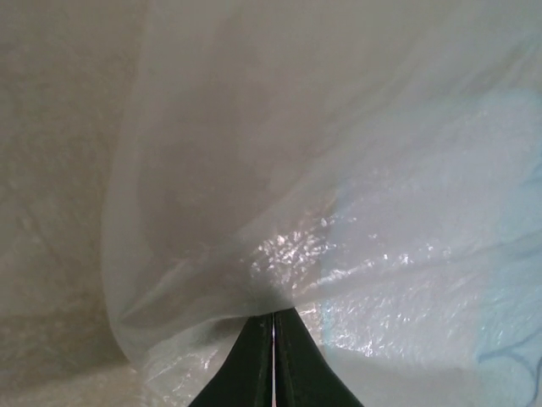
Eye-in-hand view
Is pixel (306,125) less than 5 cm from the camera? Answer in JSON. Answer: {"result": false}
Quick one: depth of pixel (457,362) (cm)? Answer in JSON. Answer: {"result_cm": 12.9}
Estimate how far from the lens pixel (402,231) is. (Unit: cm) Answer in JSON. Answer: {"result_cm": 10.4}
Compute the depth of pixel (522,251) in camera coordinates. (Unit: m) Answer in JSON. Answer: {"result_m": 0.124}
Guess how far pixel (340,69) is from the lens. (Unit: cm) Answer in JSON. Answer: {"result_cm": 8.5}
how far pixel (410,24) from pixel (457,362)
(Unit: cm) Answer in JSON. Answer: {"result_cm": 12.4}
